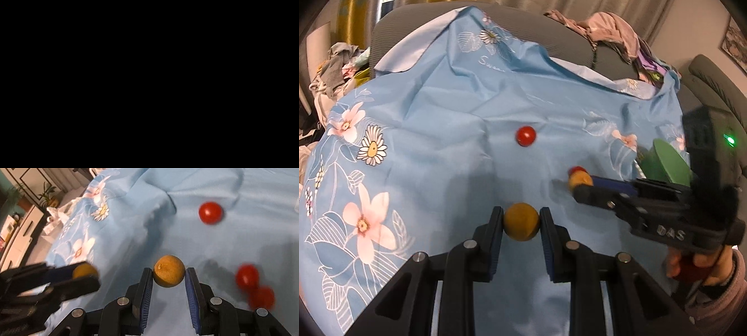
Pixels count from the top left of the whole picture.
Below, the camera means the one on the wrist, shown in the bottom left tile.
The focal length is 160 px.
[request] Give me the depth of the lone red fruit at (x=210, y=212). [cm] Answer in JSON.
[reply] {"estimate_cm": 19.6}
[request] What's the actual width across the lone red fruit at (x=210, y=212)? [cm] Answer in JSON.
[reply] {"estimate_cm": 3.5}
